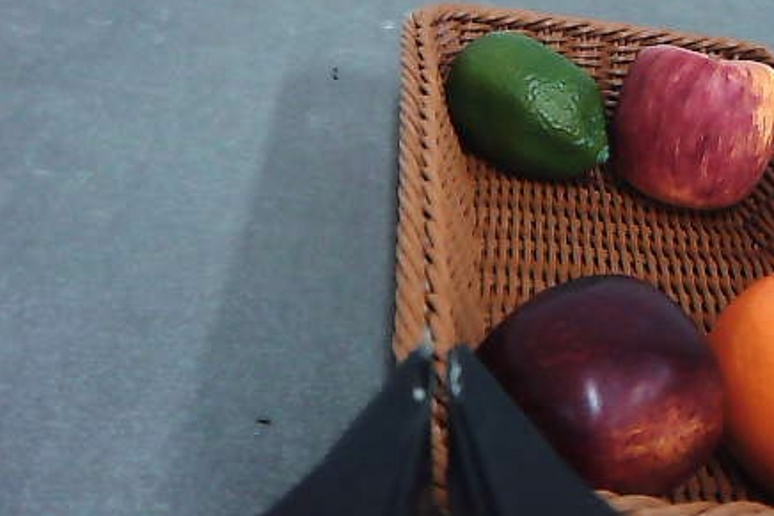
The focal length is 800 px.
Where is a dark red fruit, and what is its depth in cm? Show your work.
Position in the image: (618, 378)
Opposite edges: (542, 291), (696, 469)
Size in pixels = sqrt((696 - 542)^2 + (469 - 291)^2) = 235 px
Real size ≈ 6.0 cm
Depth = focal length * real size / size in pixels = 800 * 6.0 / 235 = 20.4 cm
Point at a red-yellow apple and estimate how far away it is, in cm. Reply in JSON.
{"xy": [700, 126], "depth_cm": 33.5}
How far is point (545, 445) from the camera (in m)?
0.095
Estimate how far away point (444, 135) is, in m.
0.324
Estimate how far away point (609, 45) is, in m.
0.413
